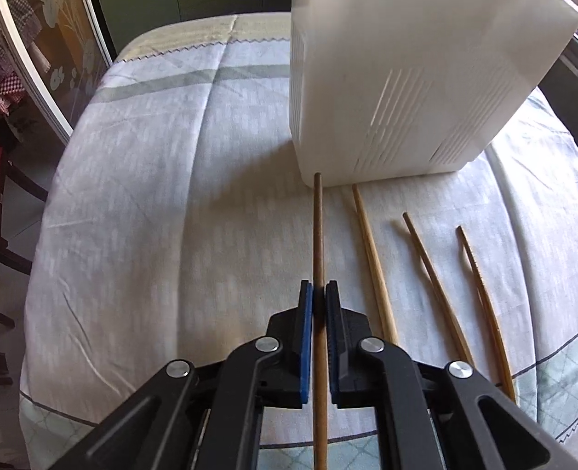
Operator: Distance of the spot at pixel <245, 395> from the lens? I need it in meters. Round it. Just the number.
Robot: 0.06
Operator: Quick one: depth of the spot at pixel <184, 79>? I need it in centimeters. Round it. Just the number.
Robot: 22
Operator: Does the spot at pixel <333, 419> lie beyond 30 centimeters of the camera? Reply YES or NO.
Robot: NO
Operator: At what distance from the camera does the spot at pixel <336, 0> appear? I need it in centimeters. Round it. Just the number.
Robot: 6
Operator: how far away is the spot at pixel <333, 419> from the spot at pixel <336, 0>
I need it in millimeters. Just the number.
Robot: 183
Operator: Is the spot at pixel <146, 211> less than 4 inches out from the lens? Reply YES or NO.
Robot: NO
